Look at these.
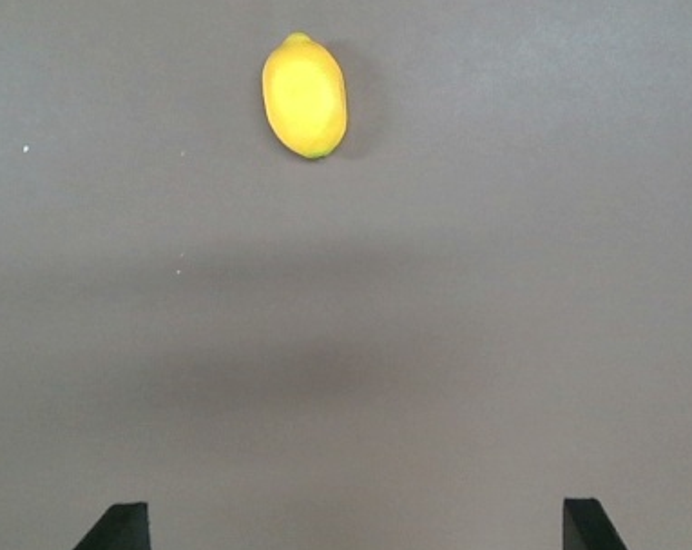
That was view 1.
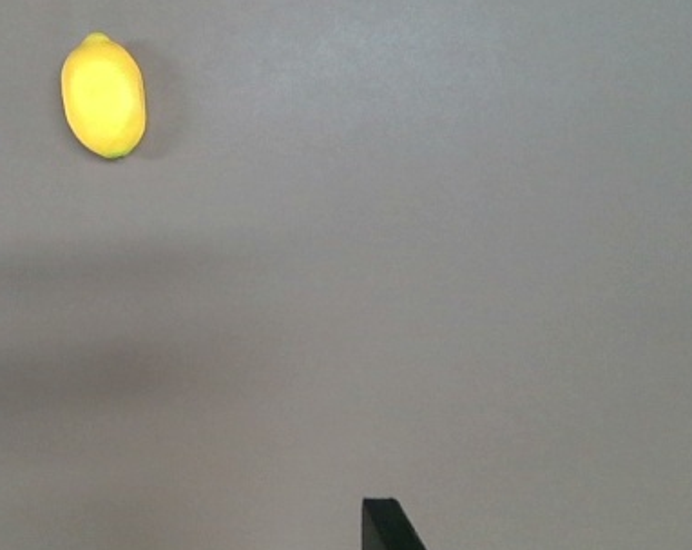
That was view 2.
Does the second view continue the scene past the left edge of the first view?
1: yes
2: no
2: no

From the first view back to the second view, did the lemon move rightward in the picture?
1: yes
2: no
2: no

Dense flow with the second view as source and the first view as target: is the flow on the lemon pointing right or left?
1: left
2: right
2: right

